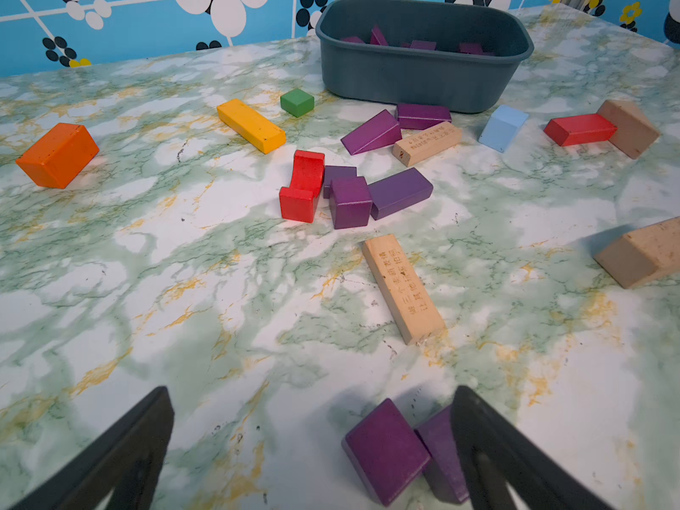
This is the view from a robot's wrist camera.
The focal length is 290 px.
<question>If the light-blue block near (505, 121) were perfectly sharp in this shot, would any blur on the purple cube near (443, 471) come from it being in front of the focus or behind the focus?</question>
<answer>In front of the focus</answer>
<question>Does moving the light-blue block near (505, 121) leftward, as the camera sees it, eat into the gap between it and the green cube near (296, 101)?</question>
<answer>Yes</answer>
<question>A person stands in front of the camera, facing it. Which of their hands, left or right, is farther from the light-blue block near (505, 121)?</question>
<answer>Right</answer>
<question>If depth keying removed only the more distant of the green cube near (296, 101) and the purple brick near (383, 449), would the purple brick near (383, 449) stay in the picture?</question>
<answer>Yes</answer>
<question>Sideways bump of the purple cube near (443, 471) with the gripper: trailing edge is left or right, camera view?</question>
<answer>Left</answer>
<question>For the purple cube near (443, 471) to come early in a sideways sweep across the picture, which side should the sweep start on, left or right?</question>
<answer>Right</answer>
